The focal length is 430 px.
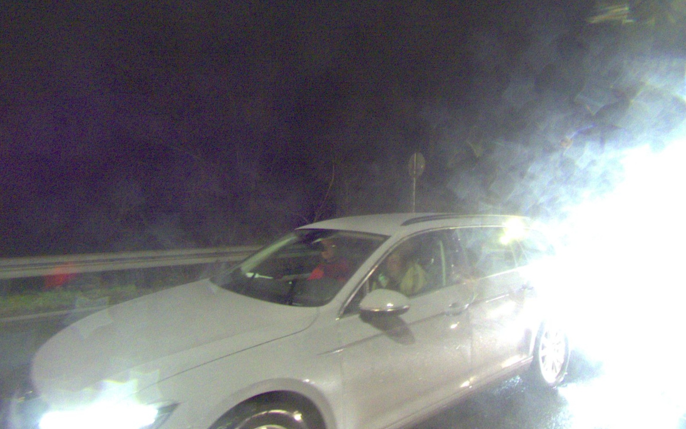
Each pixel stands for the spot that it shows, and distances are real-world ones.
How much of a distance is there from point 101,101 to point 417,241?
14936 mm

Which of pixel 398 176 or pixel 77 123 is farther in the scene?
pixel 398 176

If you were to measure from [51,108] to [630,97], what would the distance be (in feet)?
165

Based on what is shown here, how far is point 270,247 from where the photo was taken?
3623 mm

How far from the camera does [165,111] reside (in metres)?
14.6

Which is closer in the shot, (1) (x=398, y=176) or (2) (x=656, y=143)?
(1) (x=398, y=176)

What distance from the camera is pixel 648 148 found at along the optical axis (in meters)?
36.4

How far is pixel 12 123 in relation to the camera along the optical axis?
67.5ft

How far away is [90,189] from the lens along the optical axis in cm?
1395

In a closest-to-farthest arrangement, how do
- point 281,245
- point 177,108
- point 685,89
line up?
point 281,245 → point 177,108 → point 685,89

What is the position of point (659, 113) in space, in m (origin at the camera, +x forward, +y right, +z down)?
(36.77, 27.80, -8.52)

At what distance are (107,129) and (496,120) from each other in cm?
2101

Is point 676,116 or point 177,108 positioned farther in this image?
point 676,116

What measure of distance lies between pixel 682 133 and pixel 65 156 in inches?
1655

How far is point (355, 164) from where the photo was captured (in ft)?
53.7

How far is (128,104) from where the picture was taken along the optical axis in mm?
15019

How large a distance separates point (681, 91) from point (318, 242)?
51.9 metres

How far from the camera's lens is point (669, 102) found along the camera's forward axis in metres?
41.5

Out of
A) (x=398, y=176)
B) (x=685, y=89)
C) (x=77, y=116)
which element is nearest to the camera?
(x=77, y=116)

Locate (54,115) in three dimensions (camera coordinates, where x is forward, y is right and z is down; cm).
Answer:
(1306, -876, -290)

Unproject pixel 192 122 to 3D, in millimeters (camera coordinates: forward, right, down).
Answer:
(13615, -4797, -2822)

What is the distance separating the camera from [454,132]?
909 inches

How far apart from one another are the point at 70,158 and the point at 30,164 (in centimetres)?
6099
